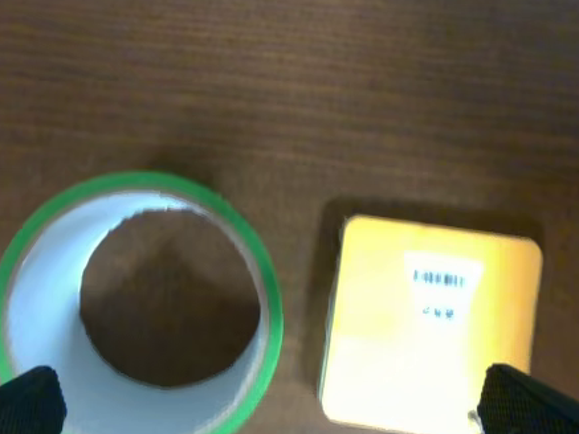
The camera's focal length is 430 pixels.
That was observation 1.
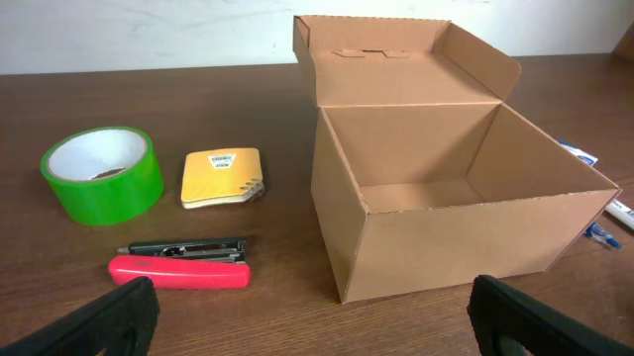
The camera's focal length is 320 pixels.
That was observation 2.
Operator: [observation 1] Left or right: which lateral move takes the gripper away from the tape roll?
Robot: right
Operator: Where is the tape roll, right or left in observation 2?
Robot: left
